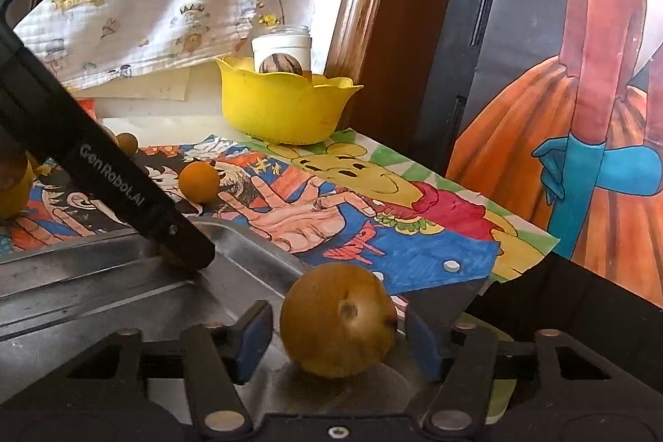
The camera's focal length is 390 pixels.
| the larger golden-brown fruit aperture needed | 4.1 centimetres |
| the larger golden-brown fruit depth | 12.5 centimetres |
| the tray distance from lens | 16.6 centimetres |
